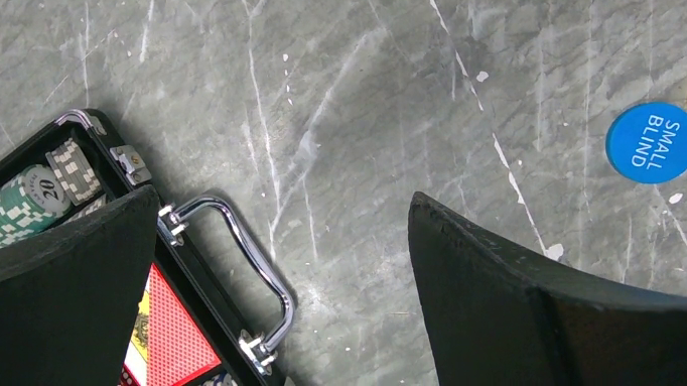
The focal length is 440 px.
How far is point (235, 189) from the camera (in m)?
0.306
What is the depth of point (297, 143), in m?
0.297
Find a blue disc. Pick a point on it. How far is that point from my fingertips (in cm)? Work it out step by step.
Where the fingertips would meet: pixel (283, 198), depth ≈ 14.9 cm
Blue disc: pixel (653, 134), depth ≈ 26.3 cm
Forward = object depth - fingertip depth = 26.3 - 14.9 = 11.4 cm
Right of the fingertips ≈ 22.2 cm
Down from the fingertips ≈ -2.5 cm
Distance = √(forward² + right² + down²) = √(11.4² + 22.2² + (-2.5)²) = 25.1 cm
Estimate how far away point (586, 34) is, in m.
0.267
